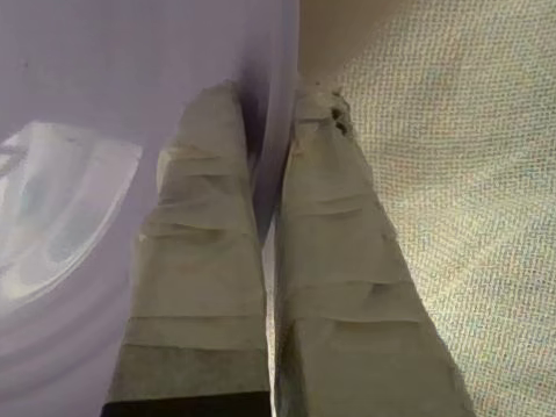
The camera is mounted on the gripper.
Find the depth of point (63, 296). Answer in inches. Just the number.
7.1
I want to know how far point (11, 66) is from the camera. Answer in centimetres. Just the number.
17.1
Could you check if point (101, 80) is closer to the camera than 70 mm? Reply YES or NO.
NO
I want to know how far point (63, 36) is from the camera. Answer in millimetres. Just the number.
165
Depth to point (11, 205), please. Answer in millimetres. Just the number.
180
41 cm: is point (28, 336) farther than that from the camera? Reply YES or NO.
NO
